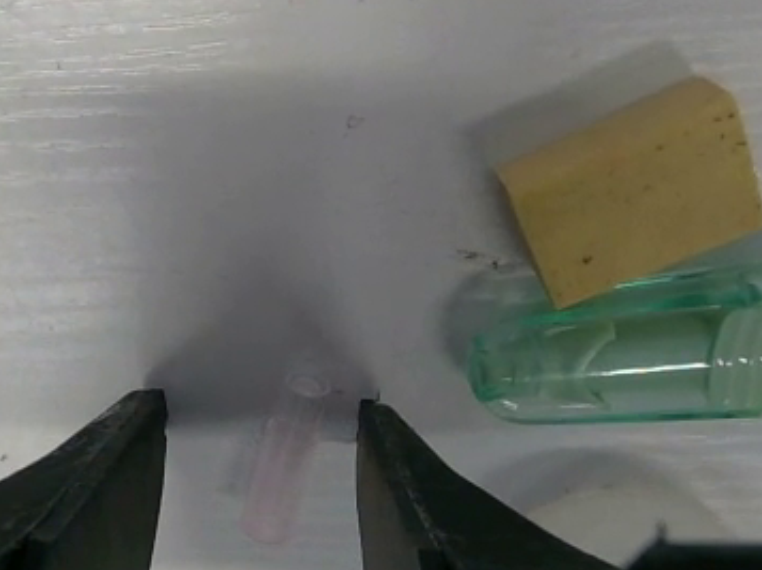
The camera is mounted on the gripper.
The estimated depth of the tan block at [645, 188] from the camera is 12 centimetres.
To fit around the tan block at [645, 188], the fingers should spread 3 centimetres.
